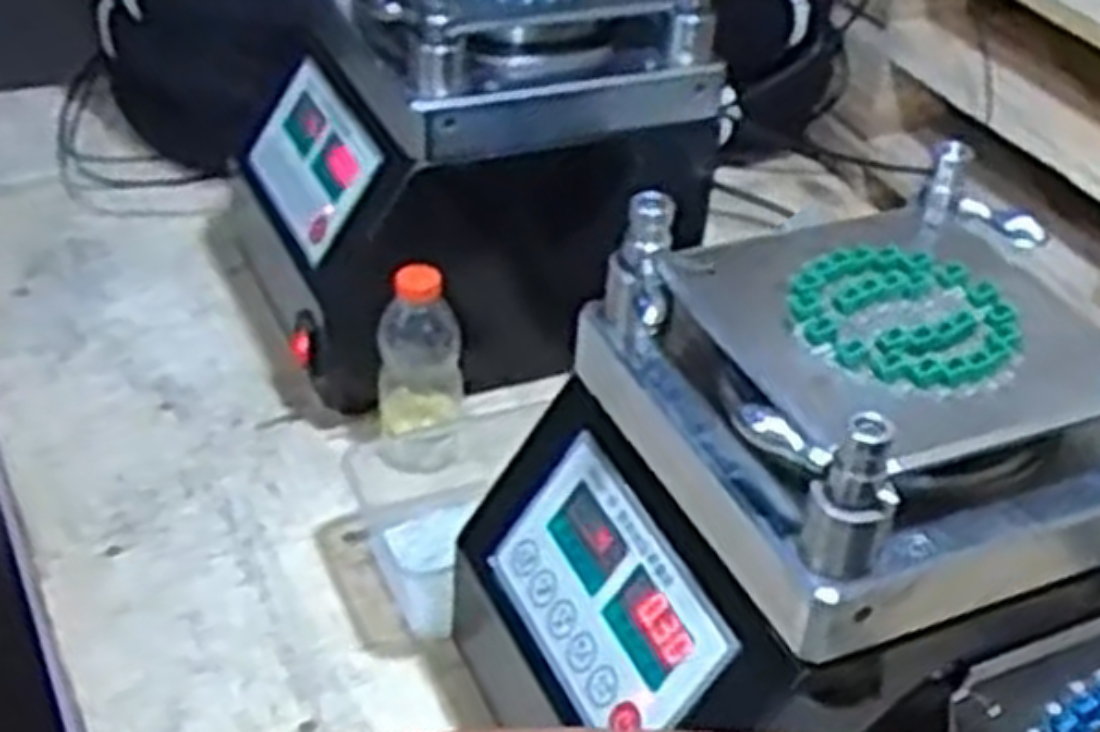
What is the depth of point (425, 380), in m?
0.884
